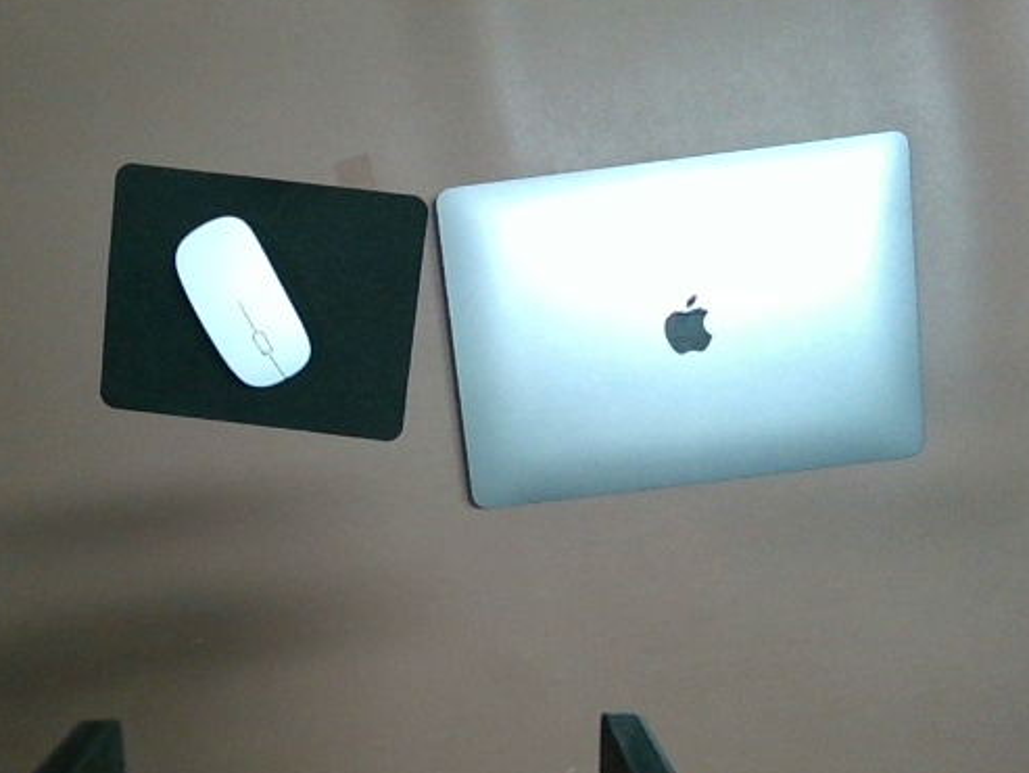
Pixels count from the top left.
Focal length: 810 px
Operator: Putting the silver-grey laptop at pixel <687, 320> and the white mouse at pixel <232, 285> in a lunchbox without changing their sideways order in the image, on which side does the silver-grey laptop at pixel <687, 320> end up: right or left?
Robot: Right
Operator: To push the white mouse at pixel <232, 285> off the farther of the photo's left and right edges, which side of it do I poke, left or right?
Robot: Left
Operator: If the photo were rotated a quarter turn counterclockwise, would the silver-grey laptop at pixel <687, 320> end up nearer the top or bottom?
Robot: Top
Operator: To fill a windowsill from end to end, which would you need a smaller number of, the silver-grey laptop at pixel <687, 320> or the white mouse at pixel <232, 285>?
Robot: The silver-grey laptop
